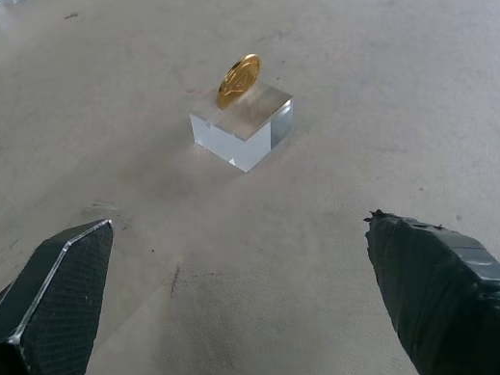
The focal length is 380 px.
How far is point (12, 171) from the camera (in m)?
0.153
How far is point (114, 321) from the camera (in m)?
0.112
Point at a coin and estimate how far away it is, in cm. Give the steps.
Pixel: (238, 81)
Edges: (228, 71), (248, 91)
Size in the image = √((248 − 228)² + (91 − 71)²) = 28 px
Actual size ≈ 1.1 cm
Depth = focal length × actual size ÷ size in the image = 380 × 1.1 ÷ 28 = 14.9 cm
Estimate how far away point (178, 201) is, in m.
0.134
